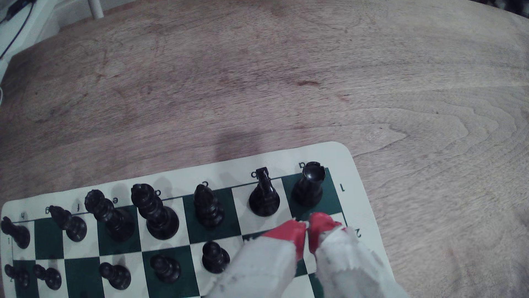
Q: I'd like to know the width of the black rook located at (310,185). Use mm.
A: 18 mm
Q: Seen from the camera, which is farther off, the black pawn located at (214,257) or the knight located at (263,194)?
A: The knight
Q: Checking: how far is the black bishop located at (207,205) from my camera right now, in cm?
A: 21.2 cm
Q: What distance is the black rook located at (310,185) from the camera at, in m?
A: 0.229 m
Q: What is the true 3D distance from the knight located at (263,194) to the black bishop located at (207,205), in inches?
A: 1.6 in
